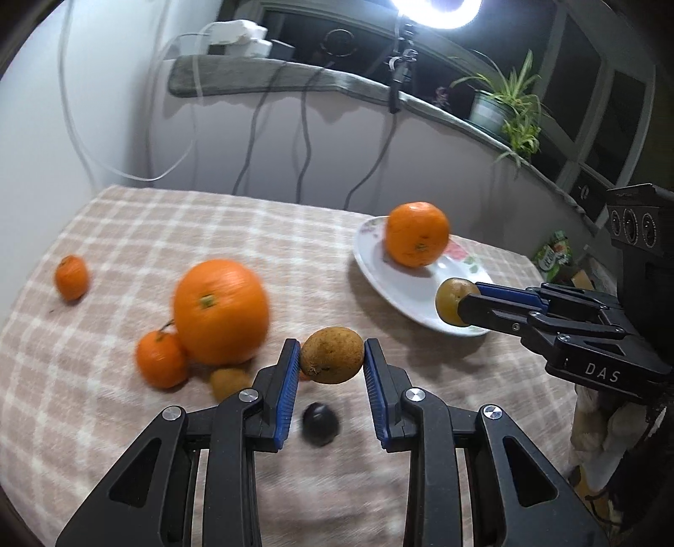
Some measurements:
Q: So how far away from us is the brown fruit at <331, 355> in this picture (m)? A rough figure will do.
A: About 0.11m
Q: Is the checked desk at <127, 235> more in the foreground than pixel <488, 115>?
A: Yes
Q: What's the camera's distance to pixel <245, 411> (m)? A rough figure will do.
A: About 0.07m
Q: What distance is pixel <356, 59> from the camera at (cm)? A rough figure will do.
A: About 40cm
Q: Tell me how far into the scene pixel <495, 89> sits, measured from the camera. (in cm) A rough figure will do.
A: About 42cm
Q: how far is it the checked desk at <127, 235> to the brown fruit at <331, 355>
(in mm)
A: About 257mm
